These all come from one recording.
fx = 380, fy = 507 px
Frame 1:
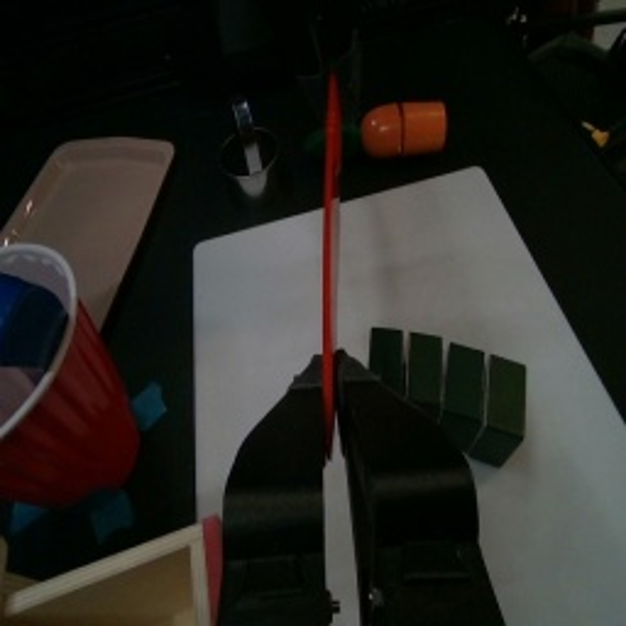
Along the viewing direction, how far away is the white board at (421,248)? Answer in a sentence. The estimated depth of the white board at (421,248) from the camera is 32.9 centimeters.
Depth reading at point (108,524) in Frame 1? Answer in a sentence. Along the camera's viewing axis, point (108,524) in Frame 1 is 25.5 centimeters out.
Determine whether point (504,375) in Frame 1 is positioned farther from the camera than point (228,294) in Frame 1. nope
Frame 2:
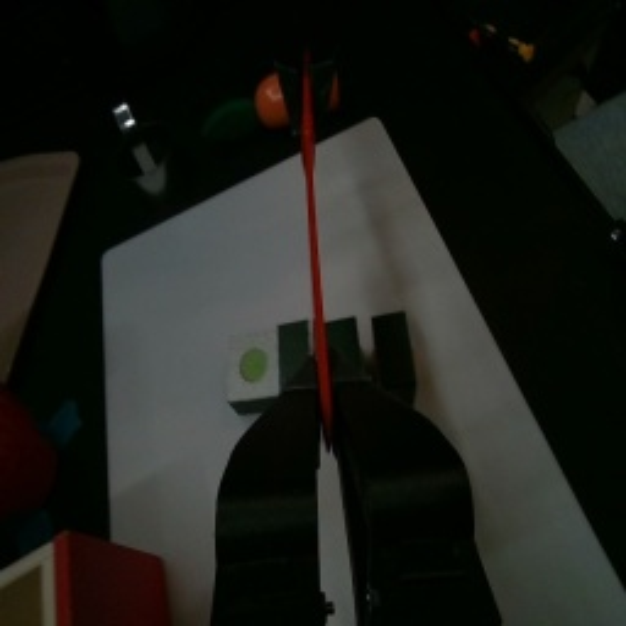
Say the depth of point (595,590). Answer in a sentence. Measured from the camera, point (595,590) is 19.8 centimeters away.
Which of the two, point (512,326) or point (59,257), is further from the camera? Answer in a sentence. Between point (512,326) and point (59,257), the greater distance from the camera belongs to point (59,257).
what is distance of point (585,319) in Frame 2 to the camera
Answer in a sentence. Seen from the camera, point (585,319) in Frame 2 lies at a depth of 25.6 centimeters.
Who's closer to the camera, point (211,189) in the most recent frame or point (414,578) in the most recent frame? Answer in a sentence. Of point (414,578) in the most recent frame and point (211,189) in the most recent frame, the one nearer the lens is point (414,578) in the most recent frame.
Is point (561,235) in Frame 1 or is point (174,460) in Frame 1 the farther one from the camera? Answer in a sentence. Of point (561,235) in Frame 1 and point (174,460) in Frame 1, the one with the larger depth is point (561,235) in Frame 1.
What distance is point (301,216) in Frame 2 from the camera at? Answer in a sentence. In camera coordinates, point (301,216) in Frame 2 has a depth of 33.9 centimeters.
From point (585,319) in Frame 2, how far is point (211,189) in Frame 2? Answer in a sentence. The 3D distance between point (585,319) in Frame 2 and point (211,189) in Frame 2 comes to 32.8 centimeters.
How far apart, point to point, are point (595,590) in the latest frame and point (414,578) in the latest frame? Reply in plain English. Straight-line distance, point (595,590) in the latest frame to point (414,578) in the latest frame: 19.9 centimeters.
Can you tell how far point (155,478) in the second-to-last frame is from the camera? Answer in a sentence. Point (155,478) in the second-to-last frame lies at roughly 26.7 centimeters from the camera.
